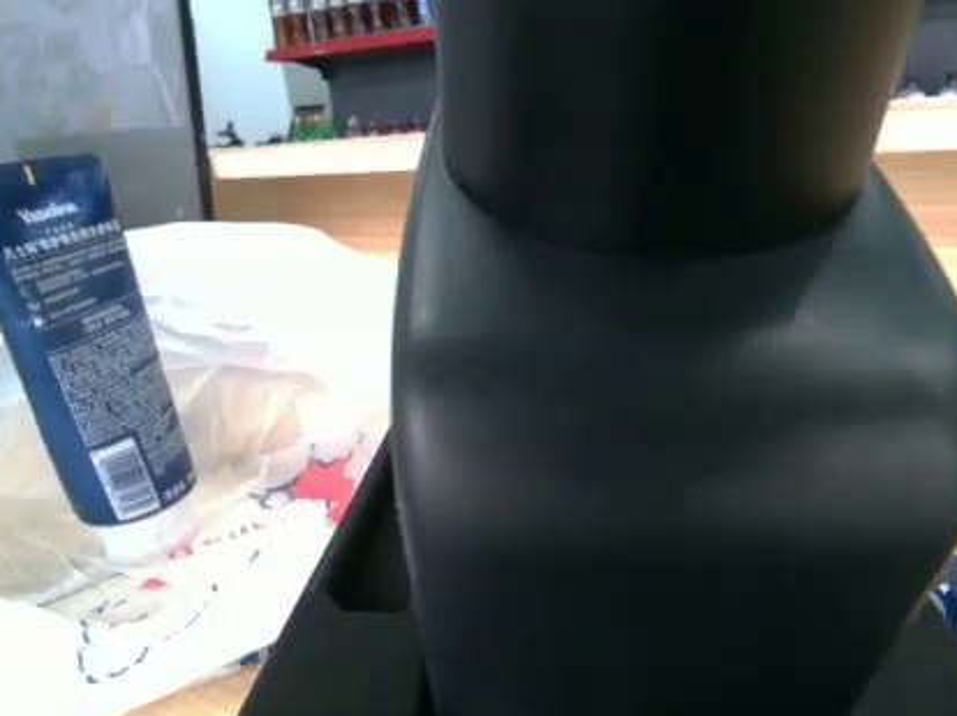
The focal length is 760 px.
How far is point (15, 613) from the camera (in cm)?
32.8
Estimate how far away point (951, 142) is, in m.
0.347
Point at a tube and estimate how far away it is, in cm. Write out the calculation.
Position in the image: (75, 345)
Opposite edges: (16, 162), (158, 513)
Apparent size = √((158 − 16)² + (513 − 162)²) = 379 px
Actual size ≈ 16.7 cm
Depth = focal length × actual size ÷ apparent size = 760 × 16.7 ÷ 379 = 33.5 cm
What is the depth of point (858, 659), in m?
0.058
